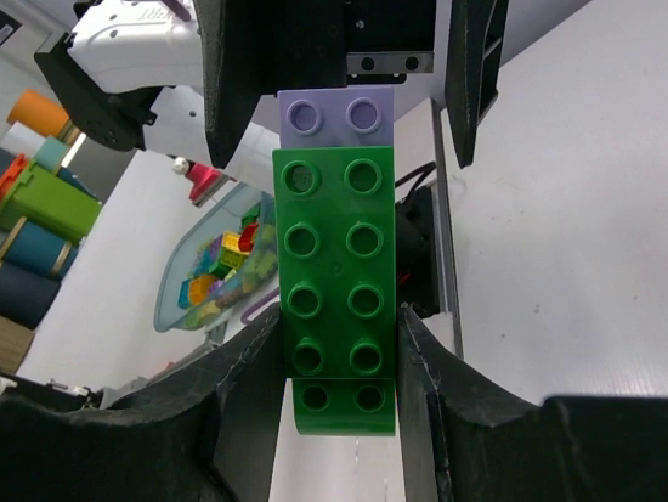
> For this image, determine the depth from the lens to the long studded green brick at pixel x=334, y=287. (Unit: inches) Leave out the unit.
5.0
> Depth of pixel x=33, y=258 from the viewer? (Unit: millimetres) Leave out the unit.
2079
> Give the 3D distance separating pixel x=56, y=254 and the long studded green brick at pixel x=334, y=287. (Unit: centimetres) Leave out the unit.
234.6
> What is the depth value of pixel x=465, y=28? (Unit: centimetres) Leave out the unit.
15.2
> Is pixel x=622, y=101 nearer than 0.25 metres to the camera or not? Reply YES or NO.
NO
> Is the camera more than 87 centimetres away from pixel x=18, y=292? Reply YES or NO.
YES
